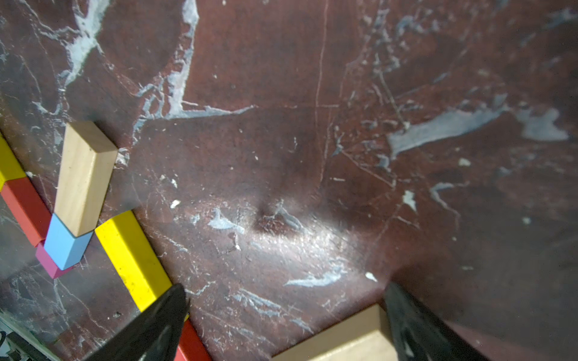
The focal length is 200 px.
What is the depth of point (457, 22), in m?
0.066
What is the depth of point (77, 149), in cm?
13.5
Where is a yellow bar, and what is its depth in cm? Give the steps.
Pixel: (125, 243)
Edges: (116, 270), (152, 250)
Size in the image = √((152 - 116)² + (270 - 250)²) = 41 px
Physical size ≈ 3.1 cm
Depth = focal length × physical size / size in the image = 200 × 3.1 / 41 = 15.1 cm
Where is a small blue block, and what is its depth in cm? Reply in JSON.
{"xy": [65, 247], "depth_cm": 17.9}
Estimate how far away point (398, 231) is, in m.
0.089
